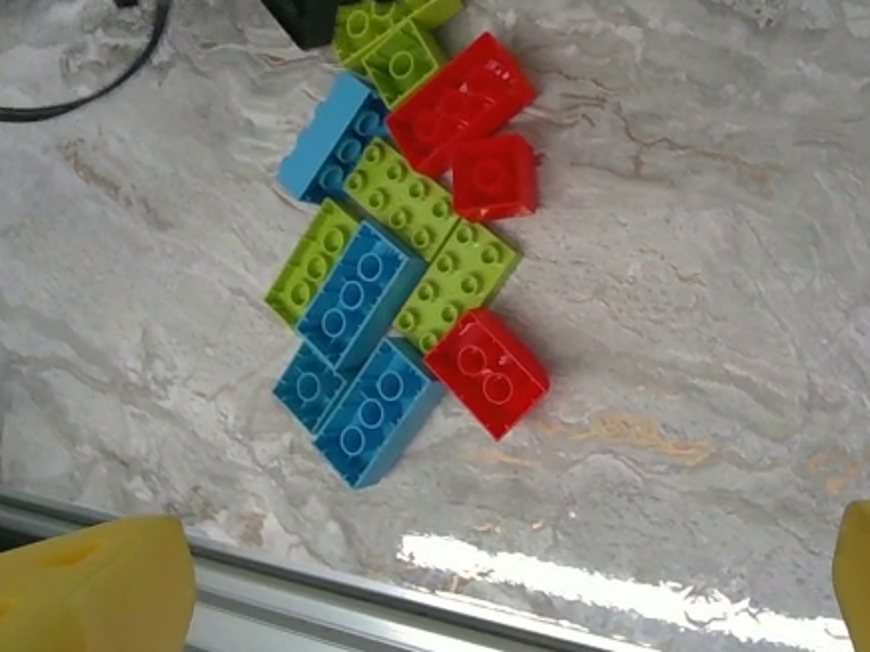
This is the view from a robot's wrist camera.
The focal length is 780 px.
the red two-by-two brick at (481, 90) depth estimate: 34.5 cm
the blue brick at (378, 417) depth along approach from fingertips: 22.4 cm
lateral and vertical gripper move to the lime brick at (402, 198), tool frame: 4.8 cm left; 6.4 cm down
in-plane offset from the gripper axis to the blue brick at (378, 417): 5.8 cm left; 15.2 cm down
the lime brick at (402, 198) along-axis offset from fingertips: 27.7 cm
